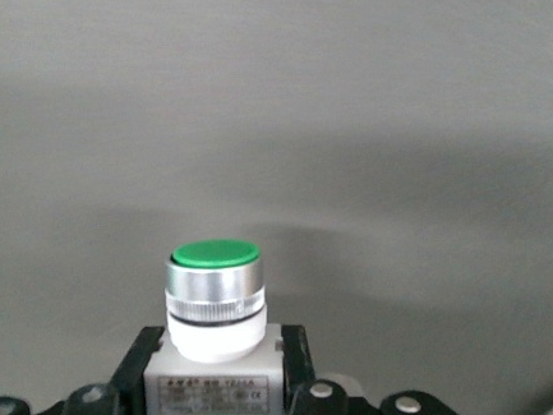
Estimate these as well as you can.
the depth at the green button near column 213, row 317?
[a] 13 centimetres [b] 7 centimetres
a

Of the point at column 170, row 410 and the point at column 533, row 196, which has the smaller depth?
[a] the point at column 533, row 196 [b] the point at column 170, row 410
b

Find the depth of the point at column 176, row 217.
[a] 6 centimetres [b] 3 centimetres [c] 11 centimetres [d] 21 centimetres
d

